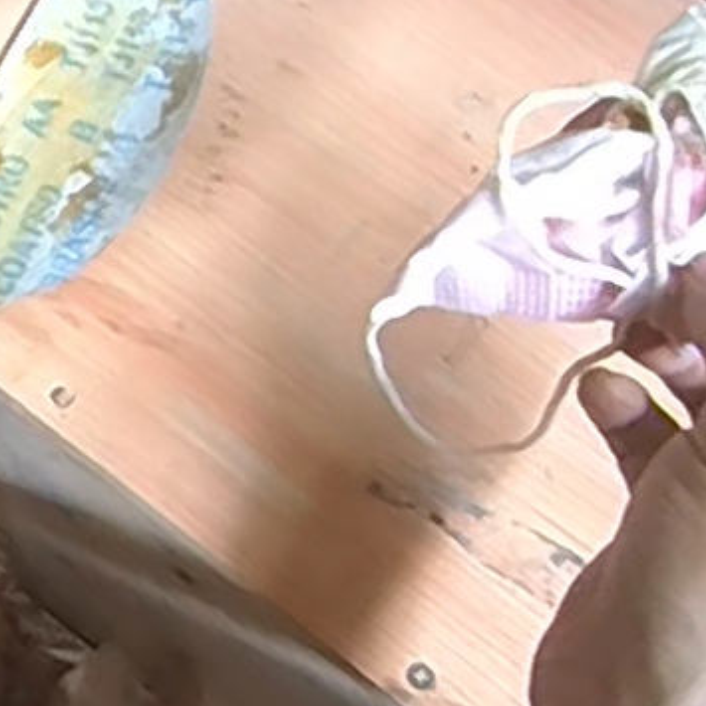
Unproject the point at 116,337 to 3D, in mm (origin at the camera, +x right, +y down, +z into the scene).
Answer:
(-76, -5, 383)

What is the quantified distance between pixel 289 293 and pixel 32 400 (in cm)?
9.1

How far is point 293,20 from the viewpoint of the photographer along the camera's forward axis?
452 millimetres

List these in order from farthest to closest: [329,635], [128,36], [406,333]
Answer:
[128,36] → [406,333] → [329,635]

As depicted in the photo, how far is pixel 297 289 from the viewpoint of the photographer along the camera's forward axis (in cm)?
40.1

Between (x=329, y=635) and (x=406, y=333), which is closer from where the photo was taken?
(x=329, y=635)

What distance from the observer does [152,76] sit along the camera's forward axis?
17.02 inches

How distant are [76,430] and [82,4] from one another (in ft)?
0.558

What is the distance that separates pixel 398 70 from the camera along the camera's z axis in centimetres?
44.8

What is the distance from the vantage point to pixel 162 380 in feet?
1.244

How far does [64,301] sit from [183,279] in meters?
0.040

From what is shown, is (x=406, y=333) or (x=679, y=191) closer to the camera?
(x=679, y=191)

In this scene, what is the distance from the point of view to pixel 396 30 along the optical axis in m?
0.457

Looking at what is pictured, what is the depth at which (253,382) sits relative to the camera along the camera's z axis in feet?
1.254

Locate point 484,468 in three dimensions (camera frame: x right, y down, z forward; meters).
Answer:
(0.040, 0.036, 0.378)

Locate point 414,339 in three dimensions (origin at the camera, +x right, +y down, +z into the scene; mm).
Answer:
(20, -4, 396)

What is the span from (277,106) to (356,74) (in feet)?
0.110

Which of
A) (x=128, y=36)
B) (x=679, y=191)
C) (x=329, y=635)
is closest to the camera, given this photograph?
(x=679, y=191)

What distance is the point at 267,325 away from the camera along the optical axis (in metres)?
0.393

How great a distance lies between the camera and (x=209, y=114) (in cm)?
42.5

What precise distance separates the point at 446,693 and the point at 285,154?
191 mm

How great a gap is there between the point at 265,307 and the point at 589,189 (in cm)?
14.9
